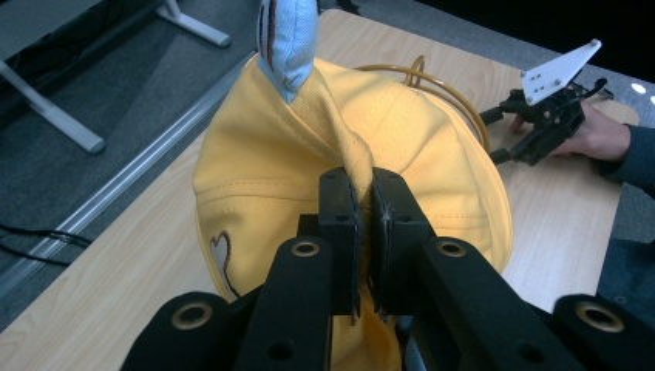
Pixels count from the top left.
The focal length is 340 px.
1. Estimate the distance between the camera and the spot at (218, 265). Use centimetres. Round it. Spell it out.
fourteen centimetres
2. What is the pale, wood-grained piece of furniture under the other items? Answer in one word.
Table
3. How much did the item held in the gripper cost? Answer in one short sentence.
I can't tell its price from the photo.
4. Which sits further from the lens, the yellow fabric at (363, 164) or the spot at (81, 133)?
the spot at (81, 133)
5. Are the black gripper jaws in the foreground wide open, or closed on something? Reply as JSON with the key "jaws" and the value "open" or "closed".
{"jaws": "closed"}
